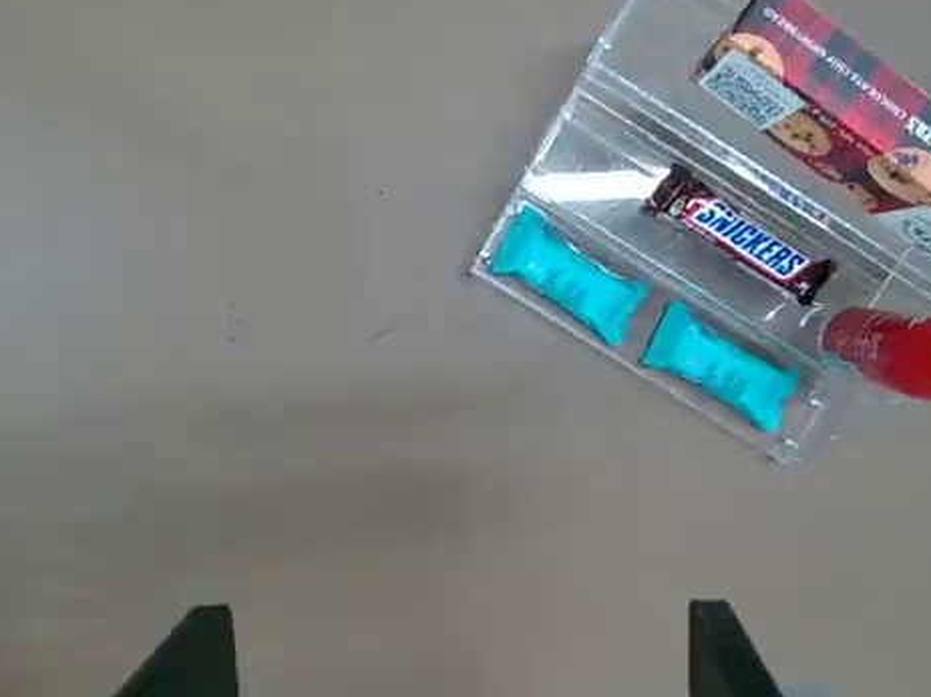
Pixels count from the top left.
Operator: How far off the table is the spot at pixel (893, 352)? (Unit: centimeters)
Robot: 18.2 cm
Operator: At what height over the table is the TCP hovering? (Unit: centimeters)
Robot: 49.7 cm
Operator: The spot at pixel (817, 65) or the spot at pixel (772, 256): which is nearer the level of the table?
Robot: The spot at pixel (772, 256)
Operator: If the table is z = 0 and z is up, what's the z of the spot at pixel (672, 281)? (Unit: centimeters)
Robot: 1.5 cm
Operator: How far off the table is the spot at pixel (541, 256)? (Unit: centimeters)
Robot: 4.1 cm
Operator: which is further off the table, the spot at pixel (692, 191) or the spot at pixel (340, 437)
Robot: The spot at pixel (692, 191)
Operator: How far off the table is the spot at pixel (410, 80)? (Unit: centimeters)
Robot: 0.0 cm
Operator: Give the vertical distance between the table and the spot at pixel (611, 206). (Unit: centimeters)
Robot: 1.7 cm
